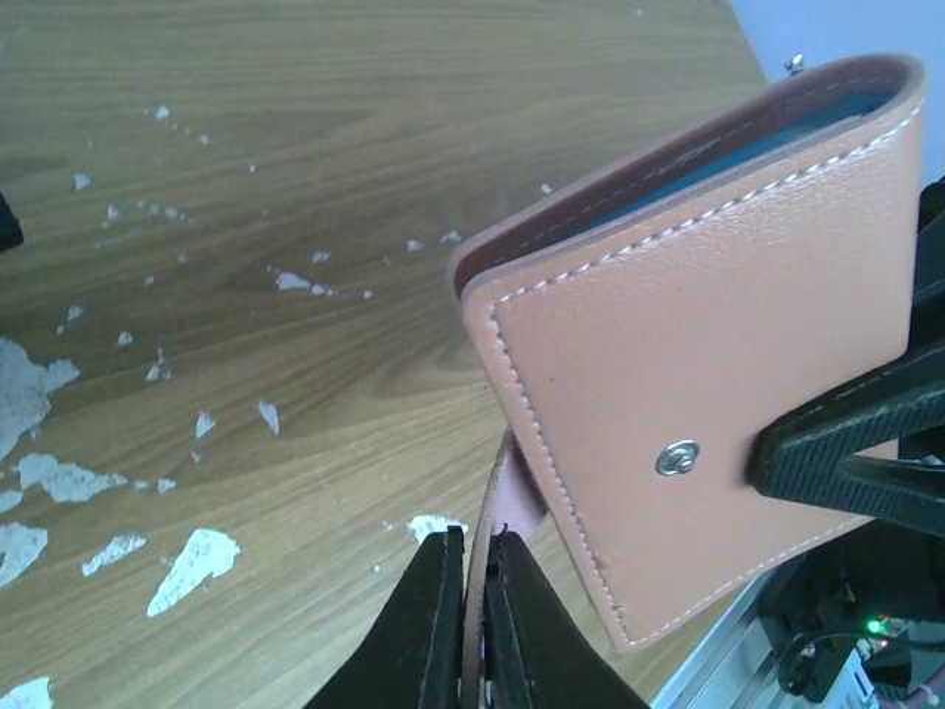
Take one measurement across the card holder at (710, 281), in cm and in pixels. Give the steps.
Physical size ≈ 7.2 cm
Edge pixels: (522, 457), (913, 262)
Size in pixels = √((913 − 522)² + (457 − 262)²) = 437 px
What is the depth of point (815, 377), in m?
0.11
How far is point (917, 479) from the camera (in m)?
0.12
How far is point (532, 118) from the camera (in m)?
0.36
